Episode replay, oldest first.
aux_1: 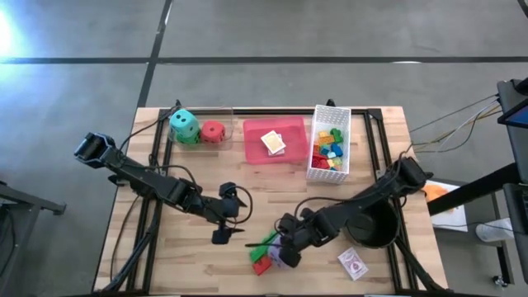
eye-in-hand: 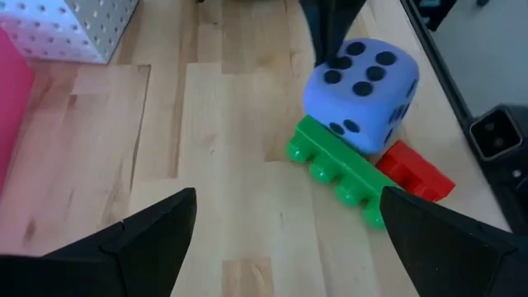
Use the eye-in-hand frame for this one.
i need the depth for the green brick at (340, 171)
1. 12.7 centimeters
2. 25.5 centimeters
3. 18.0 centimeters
2
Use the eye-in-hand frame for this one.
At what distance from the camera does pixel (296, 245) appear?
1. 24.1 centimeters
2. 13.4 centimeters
1
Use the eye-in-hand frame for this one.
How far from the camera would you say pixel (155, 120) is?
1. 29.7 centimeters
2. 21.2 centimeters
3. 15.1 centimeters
1
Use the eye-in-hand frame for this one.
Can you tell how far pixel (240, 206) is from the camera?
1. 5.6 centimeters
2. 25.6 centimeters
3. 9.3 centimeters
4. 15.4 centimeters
2
